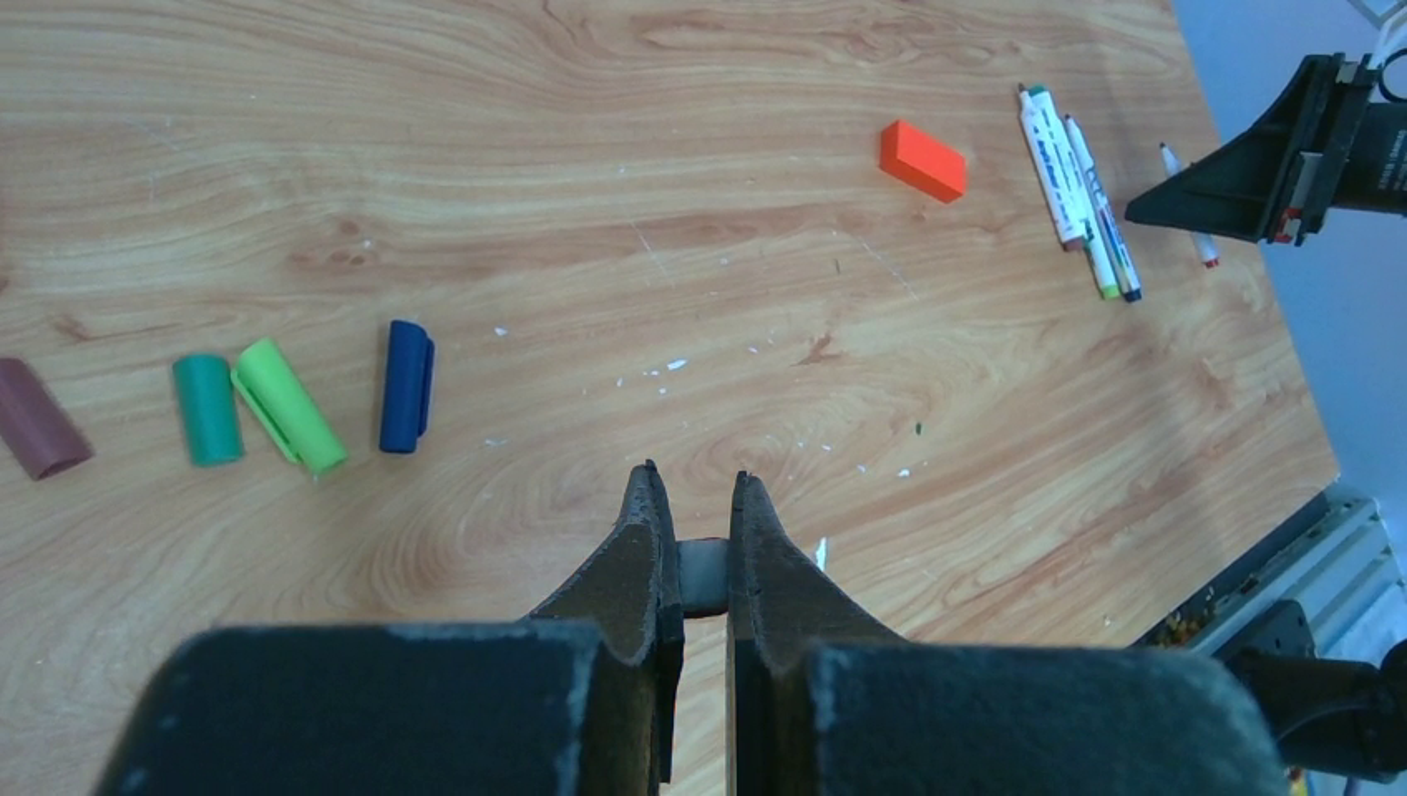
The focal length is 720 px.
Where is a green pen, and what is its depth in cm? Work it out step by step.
Location: (266, 380)
Endpoints: (245, 351), (325, 471)
Apparent span = √((325 - 245)² + (471 - 351)²) = 144 px
Actual span ≈ 4.1 cm
Depth = focal length × actual span / apparent span = 720 × 4.1 / 144 = 20.5 cm
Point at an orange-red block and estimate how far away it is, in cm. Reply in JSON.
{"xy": [921, 158], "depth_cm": 37.4}
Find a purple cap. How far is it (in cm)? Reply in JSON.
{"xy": [50, 448], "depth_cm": 18.0}
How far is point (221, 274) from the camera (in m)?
0.21
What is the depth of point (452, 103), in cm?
26.3
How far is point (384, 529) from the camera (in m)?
0.22
